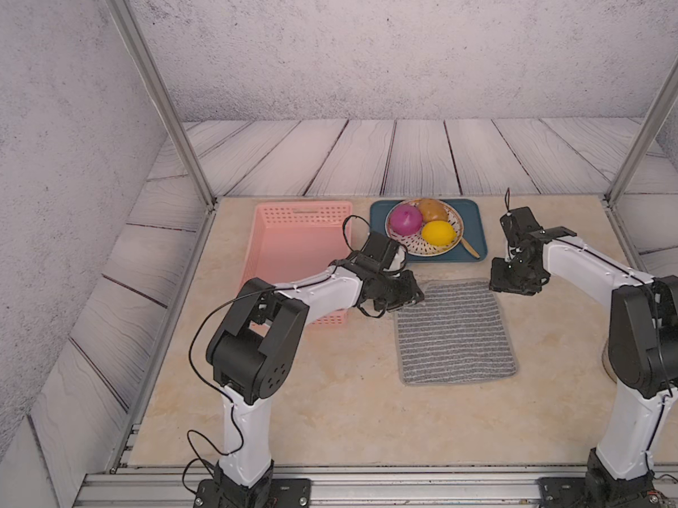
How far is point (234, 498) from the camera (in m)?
0.641
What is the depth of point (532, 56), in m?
0.957
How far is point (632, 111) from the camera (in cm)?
106.3
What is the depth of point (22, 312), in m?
0.635
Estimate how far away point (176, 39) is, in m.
0.927
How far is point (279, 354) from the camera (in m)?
0.519
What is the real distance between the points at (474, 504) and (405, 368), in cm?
26.9
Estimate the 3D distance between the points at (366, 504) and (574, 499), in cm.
36.3
